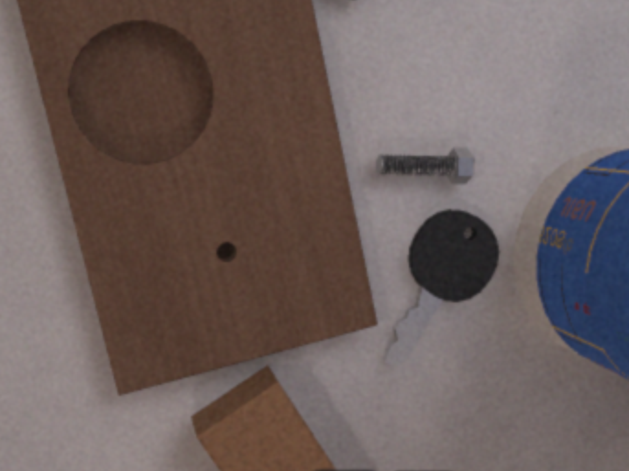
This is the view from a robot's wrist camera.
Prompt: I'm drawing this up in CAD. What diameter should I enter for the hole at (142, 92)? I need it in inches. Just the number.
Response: 1.5

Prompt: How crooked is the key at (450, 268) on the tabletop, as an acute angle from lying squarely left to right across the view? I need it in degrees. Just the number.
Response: 76

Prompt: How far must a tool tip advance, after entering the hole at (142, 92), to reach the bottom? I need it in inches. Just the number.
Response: 0.3

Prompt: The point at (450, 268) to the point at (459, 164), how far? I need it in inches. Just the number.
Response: 1.3

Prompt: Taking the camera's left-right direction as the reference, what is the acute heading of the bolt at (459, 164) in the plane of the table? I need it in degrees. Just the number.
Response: 1

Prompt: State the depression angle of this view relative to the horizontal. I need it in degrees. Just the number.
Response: 75

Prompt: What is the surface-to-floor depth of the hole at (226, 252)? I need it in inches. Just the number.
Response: 0.3

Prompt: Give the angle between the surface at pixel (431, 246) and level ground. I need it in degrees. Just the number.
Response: 0

